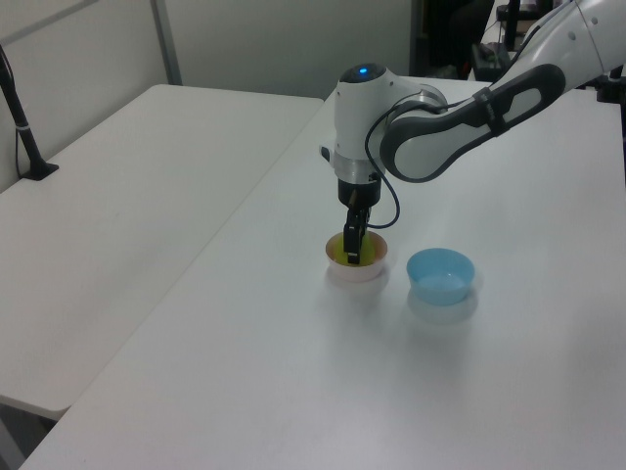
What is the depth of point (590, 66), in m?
0.785
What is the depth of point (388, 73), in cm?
88.4
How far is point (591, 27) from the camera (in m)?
0.764
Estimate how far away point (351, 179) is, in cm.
96.5
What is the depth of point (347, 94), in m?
0.882
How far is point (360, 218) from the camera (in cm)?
101.7
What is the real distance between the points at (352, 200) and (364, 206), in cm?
2.3
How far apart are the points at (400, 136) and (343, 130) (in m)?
0.122
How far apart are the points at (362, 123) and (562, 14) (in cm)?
30.5
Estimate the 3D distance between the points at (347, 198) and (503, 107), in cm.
30.6
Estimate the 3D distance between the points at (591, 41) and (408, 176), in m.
0.289
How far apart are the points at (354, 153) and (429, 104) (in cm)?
13.9
